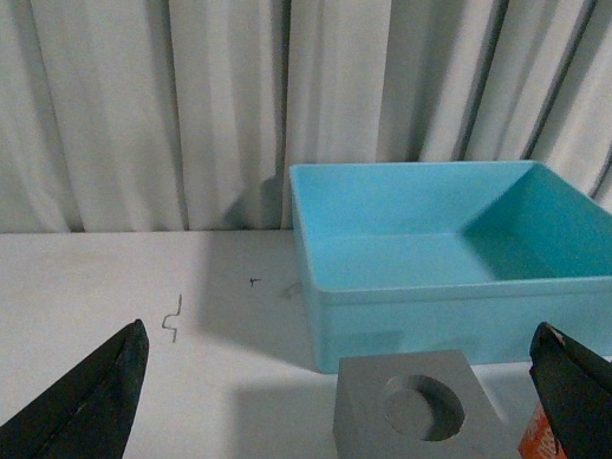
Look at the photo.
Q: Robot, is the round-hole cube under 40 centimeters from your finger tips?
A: yes
